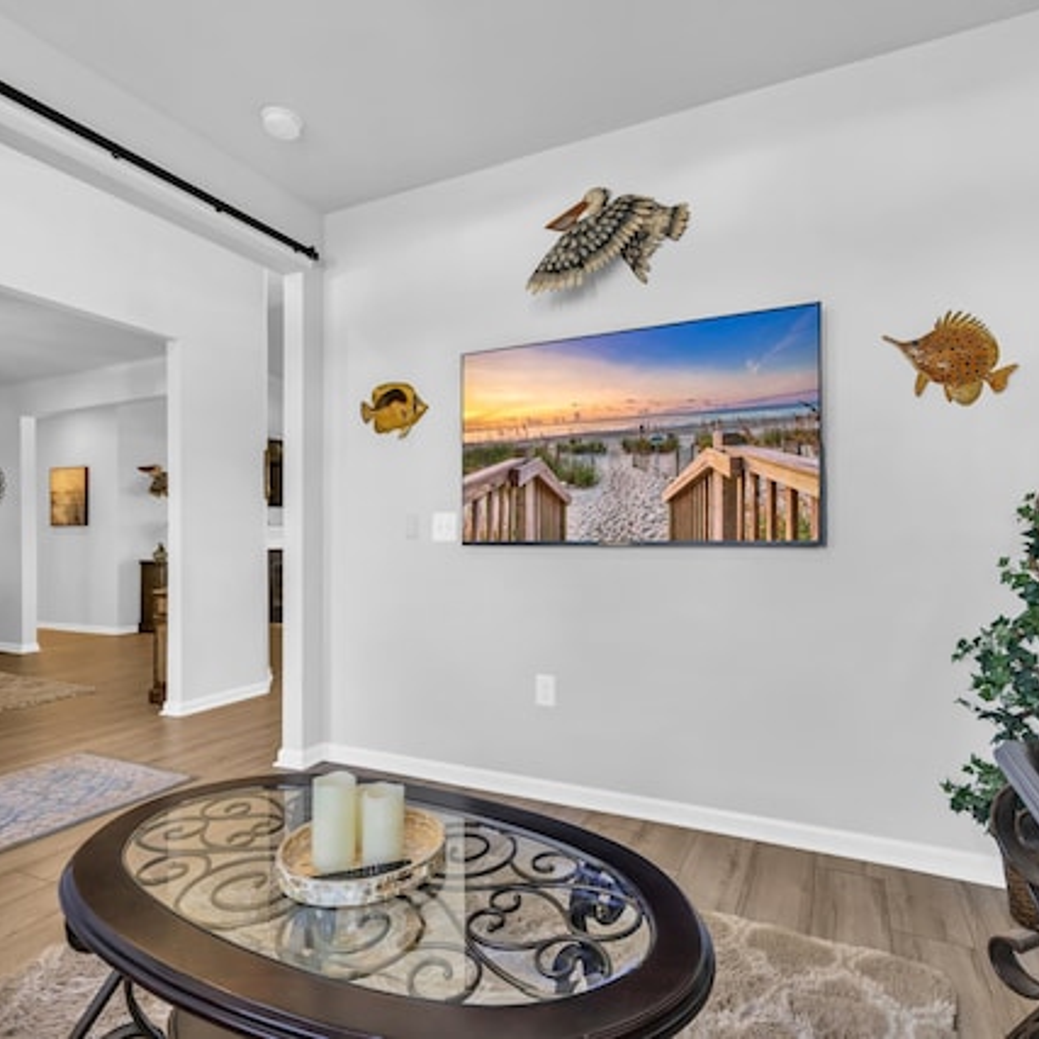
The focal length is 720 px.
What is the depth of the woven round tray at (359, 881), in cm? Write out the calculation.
Endpoints: (273, 867), (445, 840)
Actual span ≈ 30.0 cm
Span in the image = √((445 − 273)² + (867 − 840)²) = 174 px
Distance = focal length × actual span ÷ span in the image = 720 × 30.0 ÷ 174 = 124.1 cm
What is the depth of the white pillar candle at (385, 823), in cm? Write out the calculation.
Endpoints: (381, 781), (383, 865)
Actual span ≈ 14.9 cm
Span in the image = √((383 − 381)² + (865 − 781)²) = 84 px
Distance = focal length × actual span ÷ span in the image = 720 × 14.9 ÷ 84 = 127.7 cm
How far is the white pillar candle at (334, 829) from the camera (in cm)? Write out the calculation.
Endpoints: (334, 770), (334, 873)
Actual span ≈ 18.1 cm
Span in the image = 873 − 770 = 103 px
Distance = focal length × actual span ÷ span in the image = 720 × 18.1 ÷ 103 = 126.5 cm
